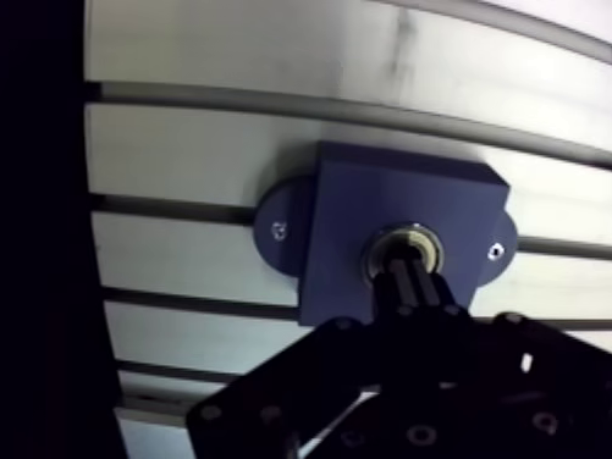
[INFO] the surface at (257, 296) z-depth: 220 millimeters.
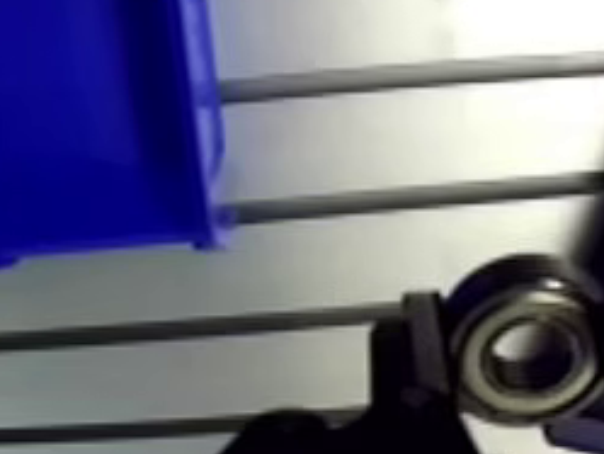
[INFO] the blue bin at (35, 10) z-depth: 342 millimeters.
